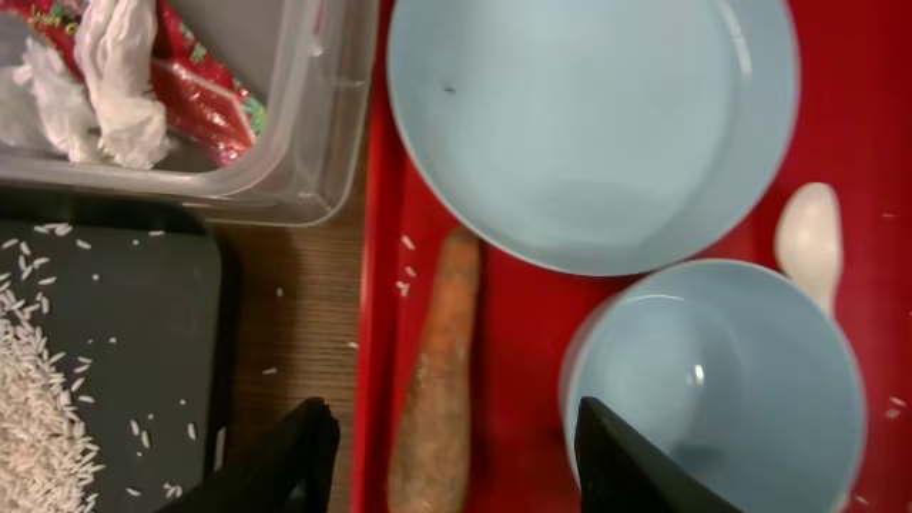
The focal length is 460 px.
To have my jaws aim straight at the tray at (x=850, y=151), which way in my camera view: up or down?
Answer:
Up
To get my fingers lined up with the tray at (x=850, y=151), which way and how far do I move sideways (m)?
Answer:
Right by 0.202 meters
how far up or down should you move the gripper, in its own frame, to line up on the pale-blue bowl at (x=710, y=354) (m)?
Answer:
Down by 0.065 meters
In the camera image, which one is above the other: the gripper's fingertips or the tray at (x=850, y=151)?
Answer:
The tray at (x=850, y=151)
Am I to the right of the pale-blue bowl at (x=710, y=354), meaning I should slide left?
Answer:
No
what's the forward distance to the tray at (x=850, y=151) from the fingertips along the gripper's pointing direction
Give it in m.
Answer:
0.164 meters
